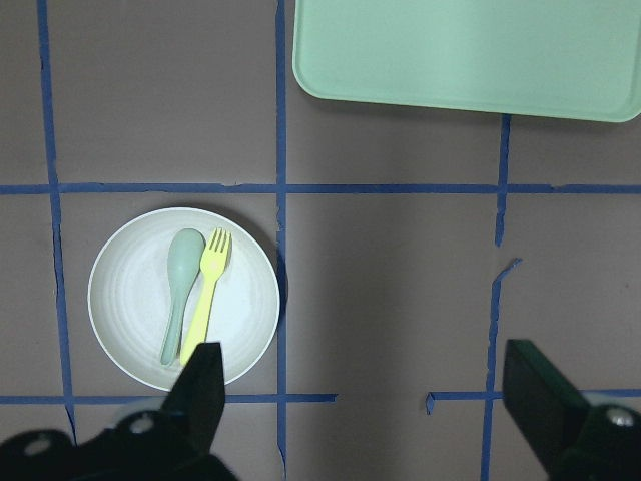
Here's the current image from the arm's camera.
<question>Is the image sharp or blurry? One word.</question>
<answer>Sharp</answer>
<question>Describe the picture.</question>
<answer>A robot gripper is above a grey surface marked with blue tape lines, with a plate holding a spoon and a fork, and a tray at the top edge.</answer>
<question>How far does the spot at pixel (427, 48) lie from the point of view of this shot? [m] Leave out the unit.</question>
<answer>0.472</answer>
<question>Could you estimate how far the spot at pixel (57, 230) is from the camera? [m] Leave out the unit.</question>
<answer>0.491</answer>
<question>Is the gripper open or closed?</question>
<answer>The gripper is open.</answer>
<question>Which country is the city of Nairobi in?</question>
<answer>Kenya</answer>
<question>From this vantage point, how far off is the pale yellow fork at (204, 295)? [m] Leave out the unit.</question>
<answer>0.491</answer>
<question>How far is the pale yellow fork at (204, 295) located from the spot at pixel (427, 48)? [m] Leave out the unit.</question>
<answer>0.340</answer>
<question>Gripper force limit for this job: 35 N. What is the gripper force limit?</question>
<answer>35 N</answer>
